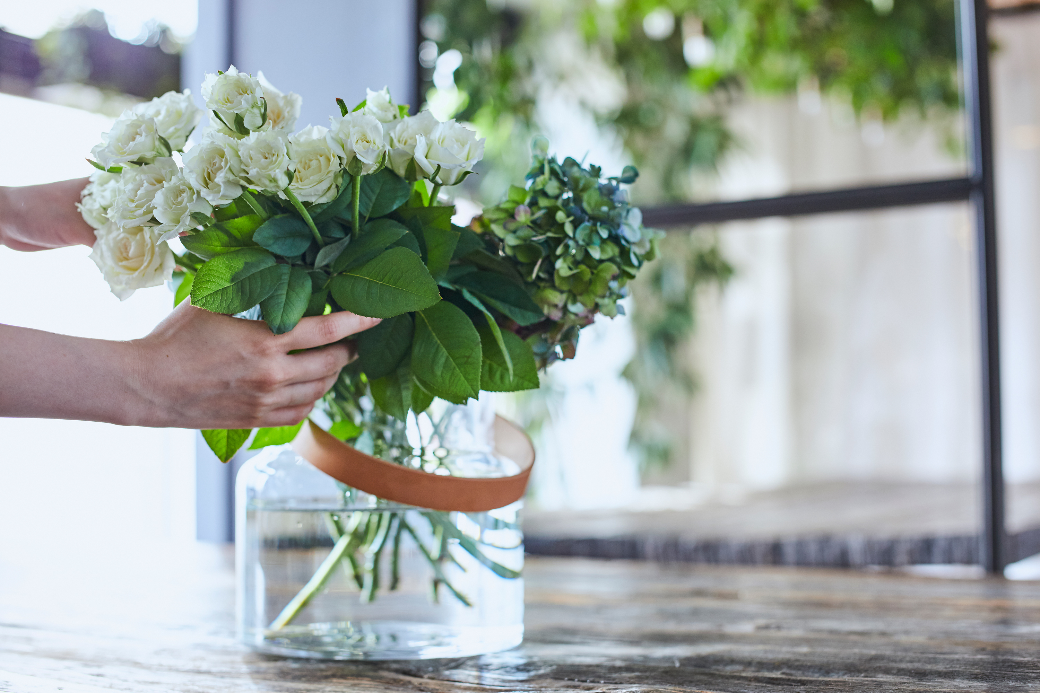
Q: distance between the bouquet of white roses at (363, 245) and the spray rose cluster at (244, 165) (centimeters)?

About 9.4 cm.

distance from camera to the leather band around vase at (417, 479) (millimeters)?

The camera is 962 mm from the leather band around vase at (417, 479).

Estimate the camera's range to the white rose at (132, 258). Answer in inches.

Approximately 37.2 in.

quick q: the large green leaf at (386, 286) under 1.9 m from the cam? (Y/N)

Y.

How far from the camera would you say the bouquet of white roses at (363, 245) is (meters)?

Roughly 0.916 m from the viewpoint.

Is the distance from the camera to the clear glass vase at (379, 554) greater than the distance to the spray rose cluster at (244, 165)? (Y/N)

Y.

